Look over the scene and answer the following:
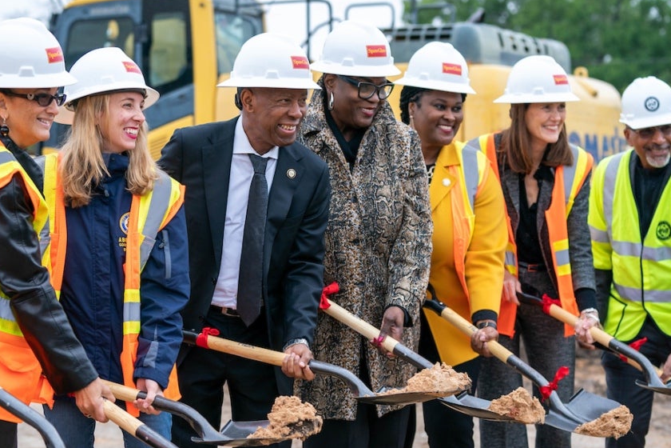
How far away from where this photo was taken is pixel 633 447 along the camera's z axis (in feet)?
18.1

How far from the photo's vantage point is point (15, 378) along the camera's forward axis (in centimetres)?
355

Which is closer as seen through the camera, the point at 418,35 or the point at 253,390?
the point at 253,390

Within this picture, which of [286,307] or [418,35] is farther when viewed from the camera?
[418,35]

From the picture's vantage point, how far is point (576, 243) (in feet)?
18.1

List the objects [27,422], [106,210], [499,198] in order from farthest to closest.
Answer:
[499,198]
[106,210]
[27,422]

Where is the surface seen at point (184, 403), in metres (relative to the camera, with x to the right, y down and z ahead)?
(-0.59, 0.70, 4.41)

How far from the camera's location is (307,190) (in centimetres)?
447

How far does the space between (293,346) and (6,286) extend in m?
1.26

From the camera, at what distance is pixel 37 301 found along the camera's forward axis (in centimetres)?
348

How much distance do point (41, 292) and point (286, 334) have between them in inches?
47.1

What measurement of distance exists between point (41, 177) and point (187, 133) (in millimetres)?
941

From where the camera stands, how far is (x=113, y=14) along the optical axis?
34.7 feet

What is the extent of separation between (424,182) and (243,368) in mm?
1090

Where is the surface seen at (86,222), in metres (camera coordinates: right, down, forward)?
(-0.87, 0.00, 3.95)

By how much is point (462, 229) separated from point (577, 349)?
7.65 meters

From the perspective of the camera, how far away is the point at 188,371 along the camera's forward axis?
4.46 m

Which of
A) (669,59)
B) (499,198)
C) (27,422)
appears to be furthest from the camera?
(669,59)

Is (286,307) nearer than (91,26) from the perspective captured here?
Yes

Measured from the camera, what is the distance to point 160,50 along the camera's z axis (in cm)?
1054

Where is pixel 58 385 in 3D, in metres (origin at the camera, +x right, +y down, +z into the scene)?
(-0.88, 0.51, 3.61)

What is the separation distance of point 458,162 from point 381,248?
2.41 ft

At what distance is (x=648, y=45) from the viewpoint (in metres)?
33.9
